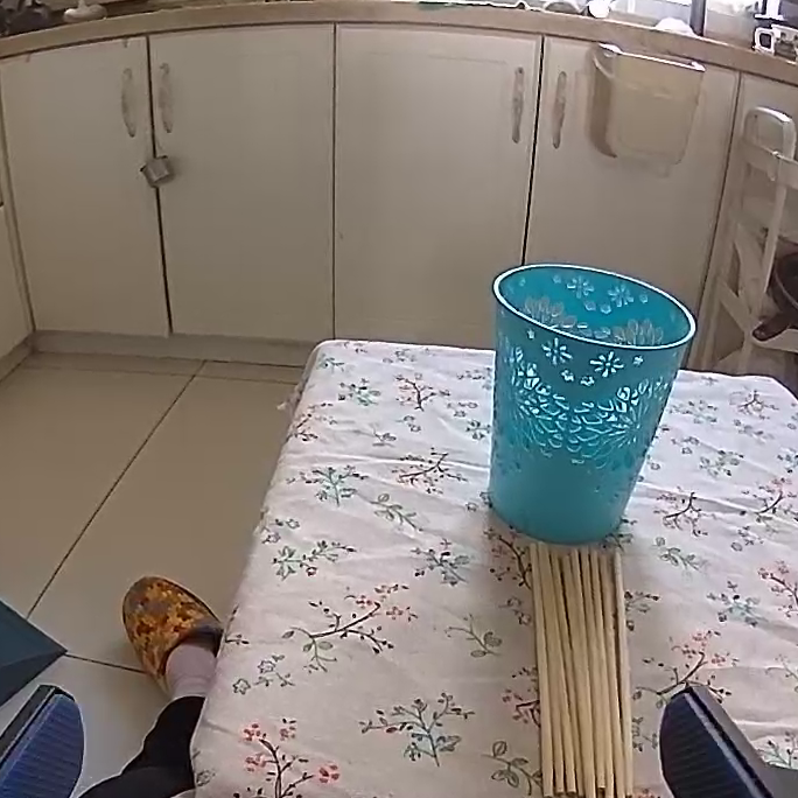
Compared with the perforated turquoise plastic basket at (589, 345), is the white rack at (764, 225) on the right or the left in the picture?
[A] right [B] left
-> A
On screen, is the matt floral cloth at (369, 735) positioned down or up compared with the white rack at (764, 225)?
[A] up [B] down
-> B
Keeping the matt floral cloth at (369, 735) where it is, which way must the white rack at (764, 225) be moved to reach it, right or left?
[A] right [B] left
-> B
From this view, does the perforated turquoise plastic basket at (589, 345) appear wider than 20 cm?
[A] Yes [B] No
-> B
quick depth q: does the white rack at (764, 225) need to go farther from the cam or closer to the cam to get to the perforated turquoise plastic basket at (589, 345)?
[A] farther [B] closer
-> B
Imagine the robot picked up the white rack at (764, 225) and placed it at the matt floral cloth at (369, 735). Would it have moved the object closer to the camera or farther from the camera?
[A] farther [B] closer
-> B
is the perforated turquoise plastic basket at (589, 345) down or up from the matt floral cloth at (369, 735) in the frame
[A] up [B] down
-> A
